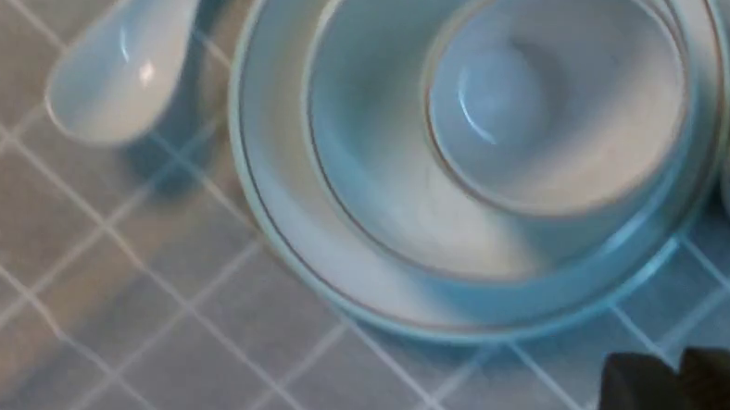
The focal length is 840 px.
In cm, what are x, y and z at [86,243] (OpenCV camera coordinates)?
(-10.4, 1.5, 31.5)

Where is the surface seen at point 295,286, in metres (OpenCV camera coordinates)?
(-0.027, 0.031, 0.323)

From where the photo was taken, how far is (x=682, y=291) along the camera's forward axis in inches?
13.19

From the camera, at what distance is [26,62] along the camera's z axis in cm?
30.7

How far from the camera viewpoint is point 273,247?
320mm

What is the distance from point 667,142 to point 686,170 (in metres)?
0.035

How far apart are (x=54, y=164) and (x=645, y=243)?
22.7 cm

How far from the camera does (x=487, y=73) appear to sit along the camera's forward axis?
0.314 m

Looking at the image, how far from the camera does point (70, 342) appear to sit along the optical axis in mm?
318

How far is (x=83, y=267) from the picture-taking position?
316 millimetres

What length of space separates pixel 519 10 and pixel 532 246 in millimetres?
89

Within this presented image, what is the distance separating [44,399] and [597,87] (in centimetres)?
23.7

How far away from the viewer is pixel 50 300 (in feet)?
1.037

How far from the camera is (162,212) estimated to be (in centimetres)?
31.6

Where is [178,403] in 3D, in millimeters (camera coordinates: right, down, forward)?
(-72, 76, 324)

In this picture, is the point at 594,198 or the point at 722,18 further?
the point at 722,18

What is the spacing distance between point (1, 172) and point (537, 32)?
8.05 inches

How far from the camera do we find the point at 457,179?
0.310 meters

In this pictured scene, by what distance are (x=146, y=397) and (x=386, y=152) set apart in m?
0.131

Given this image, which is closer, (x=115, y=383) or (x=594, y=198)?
(x=594, y=198)
